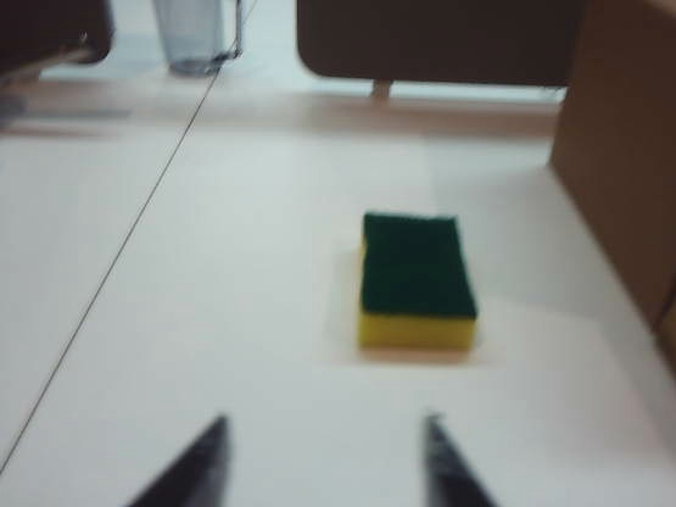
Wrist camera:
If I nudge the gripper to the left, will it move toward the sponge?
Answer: No
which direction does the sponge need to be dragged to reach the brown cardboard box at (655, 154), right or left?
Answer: Right
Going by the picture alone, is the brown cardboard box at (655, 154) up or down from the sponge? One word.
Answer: Up
